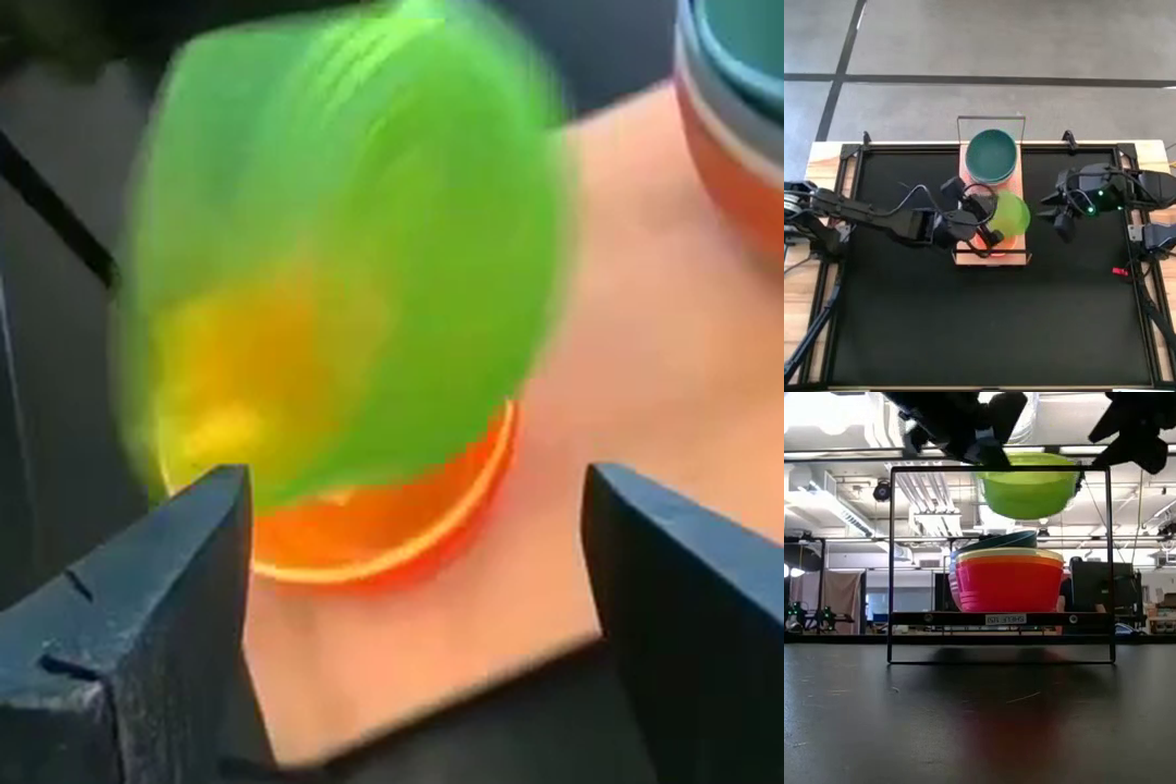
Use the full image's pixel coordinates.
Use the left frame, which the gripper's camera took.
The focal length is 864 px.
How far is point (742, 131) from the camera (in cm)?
24.7
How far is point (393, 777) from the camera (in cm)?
31.5
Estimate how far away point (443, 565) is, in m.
0.30
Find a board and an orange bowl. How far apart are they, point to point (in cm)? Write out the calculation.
Board: pixel (682, 395), depth ≈ 31.1 cm
Orange bowl: pixel (388, 523), depth ≈ 30.3 cm
Gap across the image ≈ 11.6 cm
Depth gap = 31.1 - 30.3 = 0.8 cm
Total distance = √(gap across the image² + depth gap²) = √(11.6² + 0.8²) = 11.6 cm
